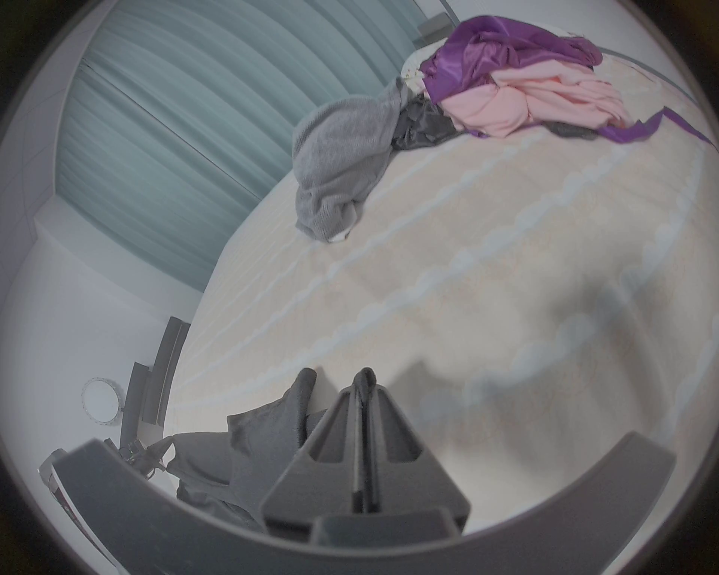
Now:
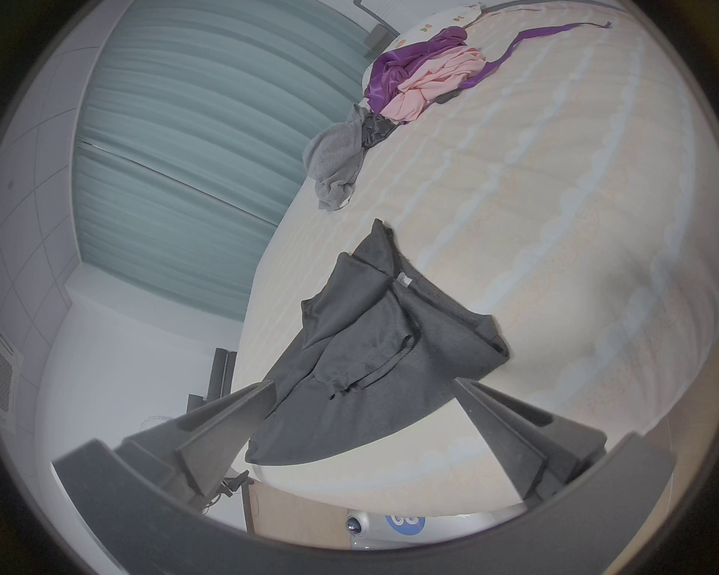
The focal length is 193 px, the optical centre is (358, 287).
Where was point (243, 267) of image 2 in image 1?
[214, 236]
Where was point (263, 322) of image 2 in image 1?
[207, 339]
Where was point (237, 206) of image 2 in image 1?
[221, 169]
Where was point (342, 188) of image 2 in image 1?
[341, 211]
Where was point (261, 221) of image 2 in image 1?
[244, 189]
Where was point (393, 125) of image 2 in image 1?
[454, 130]
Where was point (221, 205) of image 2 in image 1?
[203, 163]
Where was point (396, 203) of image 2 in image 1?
[453, 341]
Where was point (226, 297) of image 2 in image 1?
[191, 264]
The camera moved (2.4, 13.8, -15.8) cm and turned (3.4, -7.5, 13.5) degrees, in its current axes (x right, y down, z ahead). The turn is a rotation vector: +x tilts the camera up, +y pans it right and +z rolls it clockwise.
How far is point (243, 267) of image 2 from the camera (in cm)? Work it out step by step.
Match in image 1: (214, 236)
Lens distortion: too large to triangulate
Estimated depth ≈ 186.3 cm
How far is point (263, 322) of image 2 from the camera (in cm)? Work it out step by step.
Match in image 1: (207, 339)
Lens distortion: too large to triangulate
Estimated depth ≈ 65.0 cm
